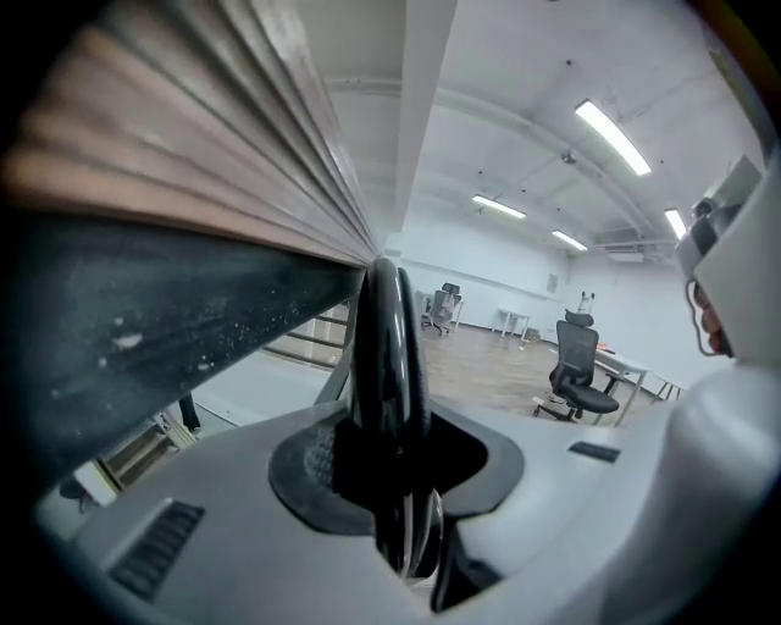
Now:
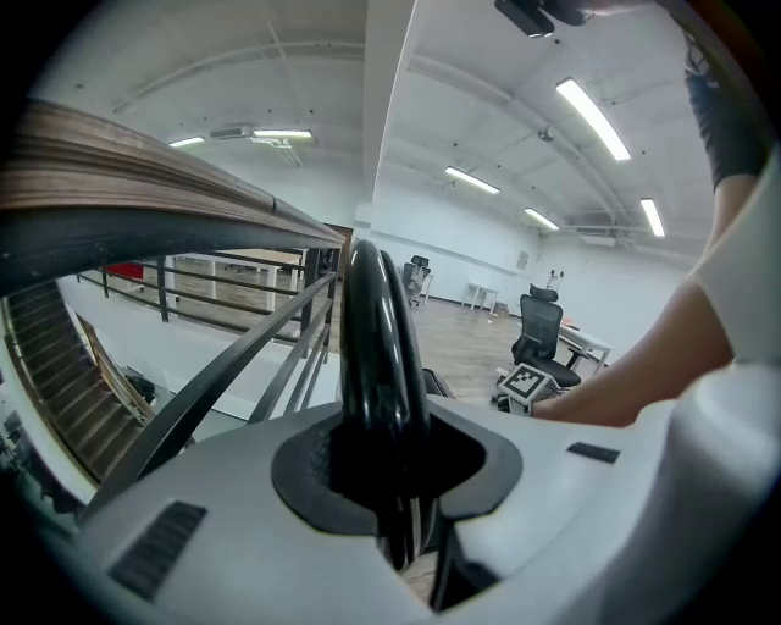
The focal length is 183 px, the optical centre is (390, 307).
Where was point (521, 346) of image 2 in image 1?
[559, 373]
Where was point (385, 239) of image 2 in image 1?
[415, 267]
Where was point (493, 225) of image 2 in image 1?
[521, 249]
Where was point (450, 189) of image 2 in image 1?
[478, 217]
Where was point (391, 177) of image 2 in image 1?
[420, 207]
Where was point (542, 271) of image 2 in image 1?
[572, 293]
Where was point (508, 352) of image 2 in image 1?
[543, 380]
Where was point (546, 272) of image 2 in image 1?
[576, 295]
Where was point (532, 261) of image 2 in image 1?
[562, 284]
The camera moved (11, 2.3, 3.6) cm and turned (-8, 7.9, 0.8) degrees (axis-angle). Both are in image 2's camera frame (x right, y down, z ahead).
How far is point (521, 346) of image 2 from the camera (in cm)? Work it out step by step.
Same point in image 1: (559, 373)
Lens distortion: too large to triangulate
Depth by eye ≈ 139.3 cm
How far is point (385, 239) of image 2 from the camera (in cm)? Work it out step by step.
Same point in image 1: (415, 267)
Lens distortion: small
Corrected for the turn = (415, 267) rotated by (8, -7.9, -0.8) degrees = (389, 239)
Shift in x = 389 − 385 = 4 px, too small to triangulate
Depth by eye ≈ 454.2 cm
